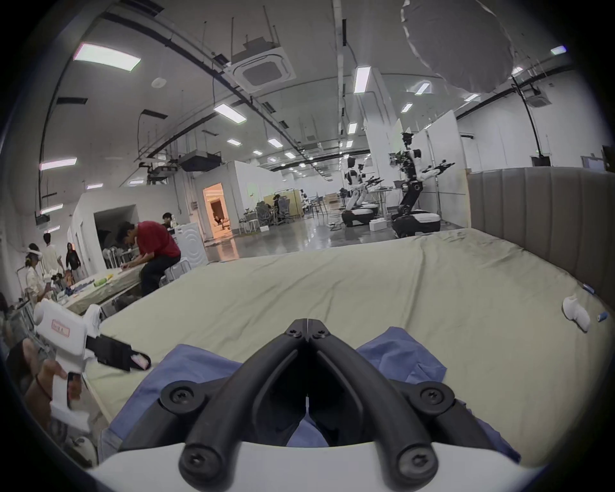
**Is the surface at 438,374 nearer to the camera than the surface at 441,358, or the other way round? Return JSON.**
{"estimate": "surface at 438,374"}

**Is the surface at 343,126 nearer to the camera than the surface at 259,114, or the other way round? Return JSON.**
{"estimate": "surface at 259,114"}

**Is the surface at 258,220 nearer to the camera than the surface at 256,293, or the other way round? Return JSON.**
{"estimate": "surface at 256,293"}

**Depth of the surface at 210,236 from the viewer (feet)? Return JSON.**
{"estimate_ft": 23.9}

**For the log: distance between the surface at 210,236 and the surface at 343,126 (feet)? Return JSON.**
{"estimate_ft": 24.7}

